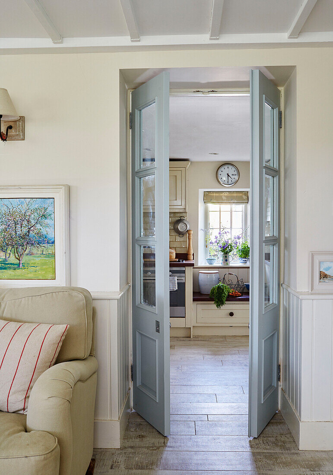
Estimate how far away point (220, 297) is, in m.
4.547
